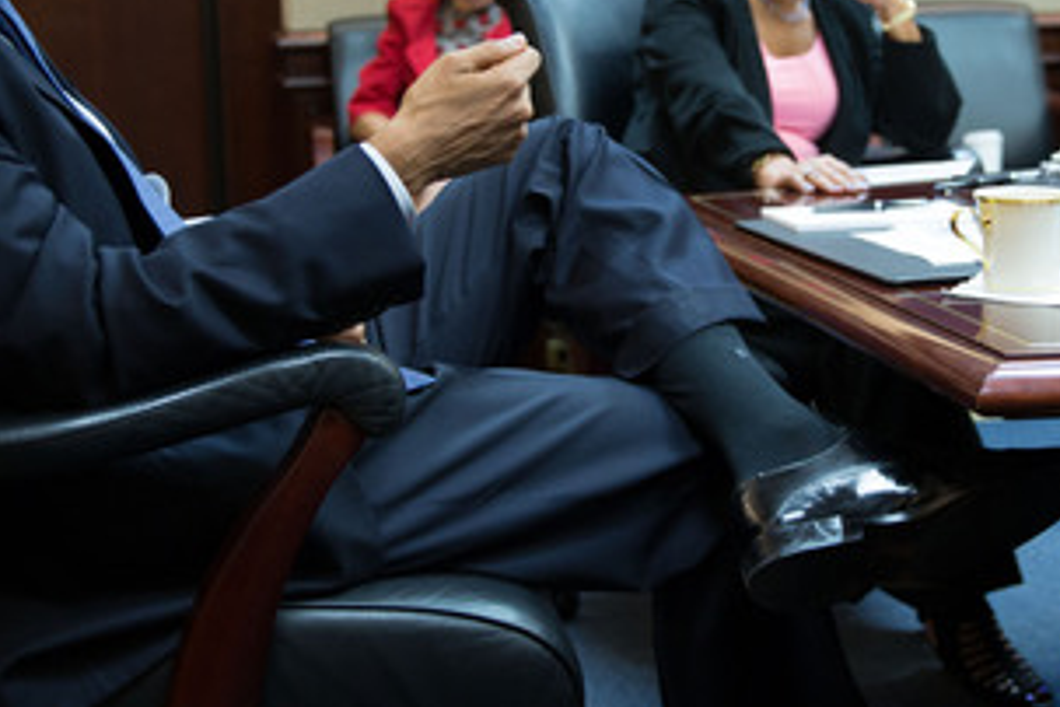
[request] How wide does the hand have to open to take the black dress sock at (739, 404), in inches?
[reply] It's about 3.5 in across.
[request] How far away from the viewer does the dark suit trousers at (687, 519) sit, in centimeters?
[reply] Looks like 231.1 cm.
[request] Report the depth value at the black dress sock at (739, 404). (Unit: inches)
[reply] That's 92.7 in.
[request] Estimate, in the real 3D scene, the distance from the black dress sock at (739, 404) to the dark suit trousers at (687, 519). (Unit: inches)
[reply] 4.7 in
